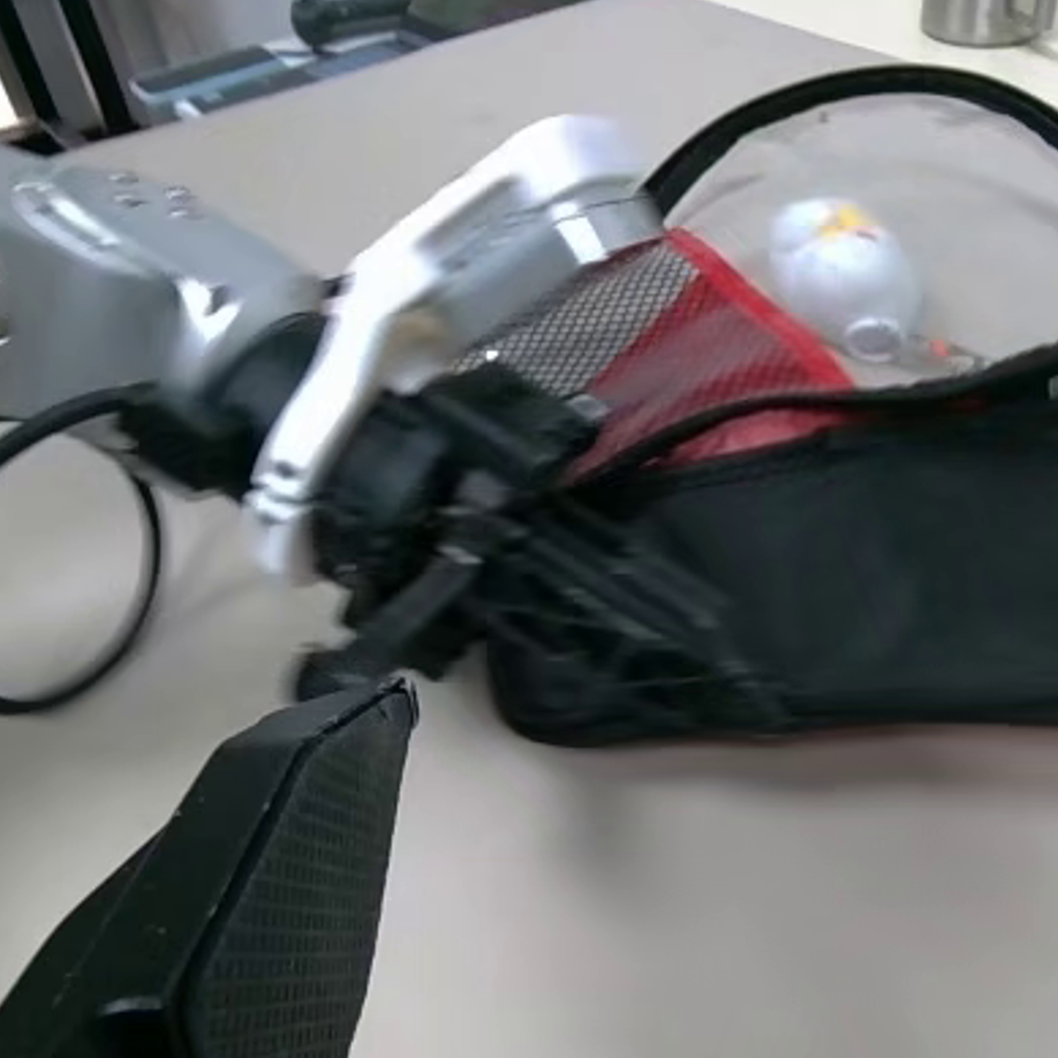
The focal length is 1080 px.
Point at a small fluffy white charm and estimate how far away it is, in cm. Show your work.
Pixel: (844, 278)
Endpoints: (775, 221), (914, 330)
Span in pixels = √((914 - 775)² + (330 - 221)²) = 177 px
Physical span ≈ 6.8 cm
Distance from the camera = focal length · physical span / span in pixels = 1080 · 6.8 / 177 = 41.5 cm
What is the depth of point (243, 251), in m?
0.251
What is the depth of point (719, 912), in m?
0.236
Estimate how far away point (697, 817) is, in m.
0.253
